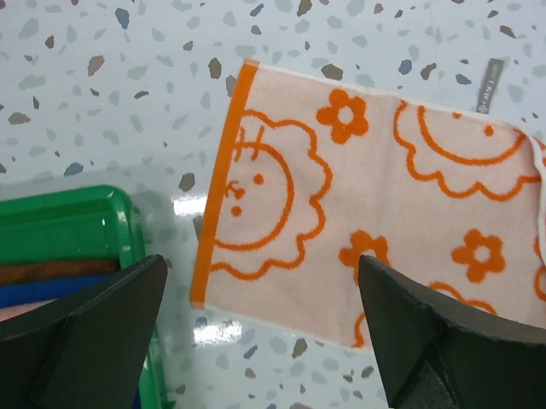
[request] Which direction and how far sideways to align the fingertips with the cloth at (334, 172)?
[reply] Right 2.5 in
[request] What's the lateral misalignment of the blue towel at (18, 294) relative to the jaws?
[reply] Left 8.4 in
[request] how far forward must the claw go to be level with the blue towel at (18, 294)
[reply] Around 2.0 in
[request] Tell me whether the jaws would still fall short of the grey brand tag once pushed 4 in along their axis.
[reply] Yes
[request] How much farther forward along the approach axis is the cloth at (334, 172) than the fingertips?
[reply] Around 6.1 in
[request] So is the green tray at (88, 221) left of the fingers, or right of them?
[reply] Left
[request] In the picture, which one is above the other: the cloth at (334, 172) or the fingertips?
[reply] The cloth at (334, 172)
